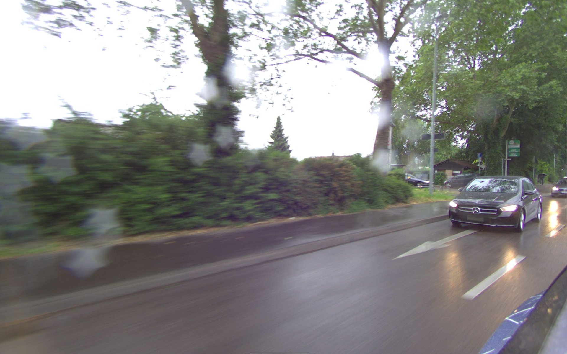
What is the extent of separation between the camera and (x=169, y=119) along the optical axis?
6870 millimetres

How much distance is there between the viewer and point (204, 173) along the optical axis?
723 centimetres

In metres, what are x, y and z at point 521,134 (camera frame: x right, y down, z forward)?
(29.07, -4.59, 35.19)

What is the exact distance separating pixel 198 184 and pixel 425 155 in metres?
52.1

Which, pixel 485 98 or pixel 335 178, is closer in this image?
pixel 335 178

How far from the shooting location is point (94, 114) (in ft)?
20.3

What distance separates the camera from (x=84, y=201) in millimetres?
5813

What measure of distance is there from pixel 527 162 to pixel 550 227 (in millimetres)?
35645

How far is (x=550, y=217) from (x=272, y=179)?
33.5ft

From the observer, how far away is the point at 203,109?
26.3 feet

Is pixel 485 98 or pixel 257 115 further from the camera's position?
pixel 485 98

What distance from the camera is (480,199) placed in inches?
325

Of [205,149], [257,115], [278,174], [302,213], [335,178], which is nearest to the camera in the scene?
[205,149]

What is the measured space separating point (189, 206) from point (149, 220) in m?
1.00

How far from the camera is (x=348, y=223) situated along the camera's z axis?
10.8 metres

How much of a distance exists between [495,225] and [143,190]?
29.8 feet

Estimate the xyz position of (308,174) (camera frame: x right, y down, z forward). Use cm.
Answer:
(98, 3, 1015)

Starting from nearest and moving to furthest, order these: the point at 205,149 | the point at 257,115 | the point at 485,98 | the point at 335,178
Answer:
the point at 205,149, the point at 335,178, the point at 257,115, the point at 485,98

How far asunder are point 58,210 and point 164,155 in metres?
2.30

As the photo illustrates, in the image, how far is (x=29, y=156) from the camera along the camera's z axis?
5325mm

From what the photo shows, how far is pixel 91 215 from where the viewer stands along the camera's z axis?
6148mm

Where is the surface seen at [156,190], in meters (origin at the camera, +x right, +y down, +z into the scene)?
(-2.80, 0.36, 6.63)
